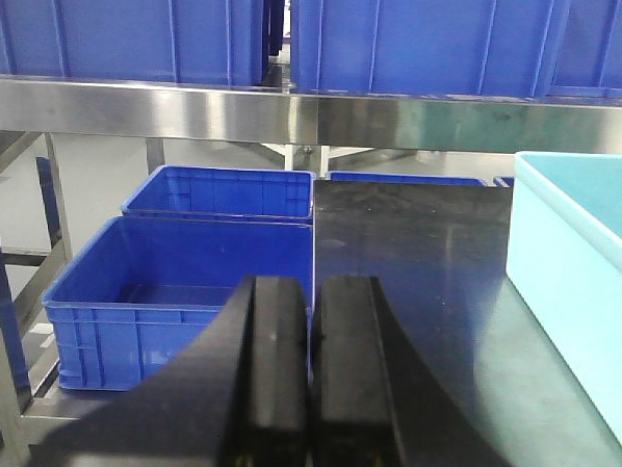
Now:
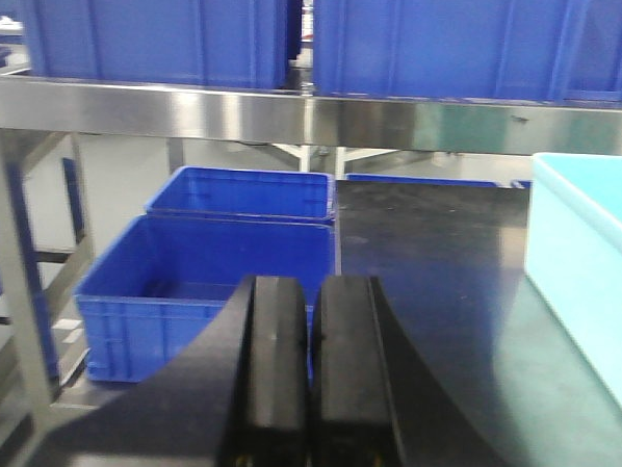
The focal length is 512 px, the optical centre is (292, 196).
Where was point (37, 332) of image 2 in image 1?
[5, 341]
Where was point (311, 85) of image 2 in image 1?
[289, 82]
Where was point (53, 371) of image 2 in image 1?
[24, 381]
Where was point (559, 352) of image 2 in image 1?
[543, 360]
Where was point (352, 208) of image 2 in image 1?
[330, 209]
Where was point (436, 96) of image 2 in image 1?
[417, 93]
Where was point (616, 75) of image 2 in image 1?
[599, 70]
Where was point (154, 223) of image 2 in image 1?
[130, 224]
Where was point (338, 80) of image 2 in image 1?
[317, 77]
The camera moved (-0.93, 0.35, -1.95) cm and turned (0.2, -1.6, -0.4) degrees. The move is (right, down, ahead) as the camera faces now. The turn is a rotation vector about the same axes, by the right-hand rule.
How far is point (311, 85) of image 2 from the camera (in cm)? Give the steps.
In image 1: (289, 82)
Lens distortion: small
Without the rotation = (289, 82) rotated by (-0.2, 1.6, 0.4) degrees = (304, 84)
Parallax in x = 304 − 311 = -7 px, too small to triangulate
Estimated depth ≈ 70.9 cm
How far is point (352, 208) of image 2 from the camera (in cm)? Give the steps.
In image 1: (330, 209)
Lens distortion: small
Without the rotation = (330, 209) rotated by (-0.2, 1.6, 0.4) degrees = (344, 211)
Parallax in x = 344 − 352 = -8 px, too small to triangulate
Estimated depth ≈ 57.9 cm
